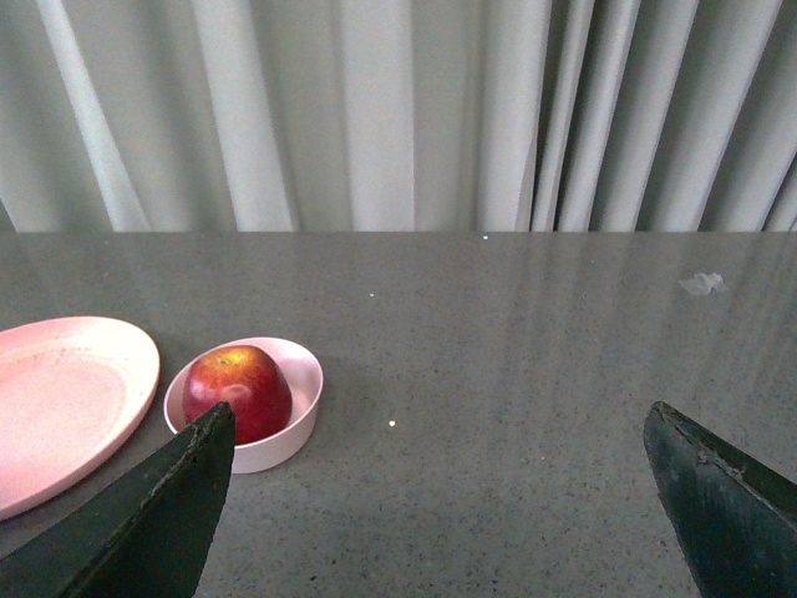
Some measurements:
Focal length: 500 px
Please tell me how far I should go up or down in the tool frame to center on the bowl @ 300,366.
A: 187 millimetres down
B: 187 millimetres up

A

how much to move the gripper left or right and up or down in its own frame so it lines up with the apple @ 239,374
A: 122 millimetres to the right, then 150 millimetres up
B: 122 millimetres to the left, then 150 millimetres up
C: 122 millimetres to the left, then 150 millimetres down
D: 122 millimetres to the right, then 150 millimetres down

C

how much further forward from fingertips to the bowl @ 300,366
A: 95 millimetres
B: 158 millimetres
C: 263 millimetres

C

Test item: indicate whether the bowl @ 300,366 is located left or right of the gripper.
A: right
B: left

B

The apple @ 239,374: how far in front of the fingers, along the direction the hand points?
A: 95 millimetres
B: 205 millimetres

B

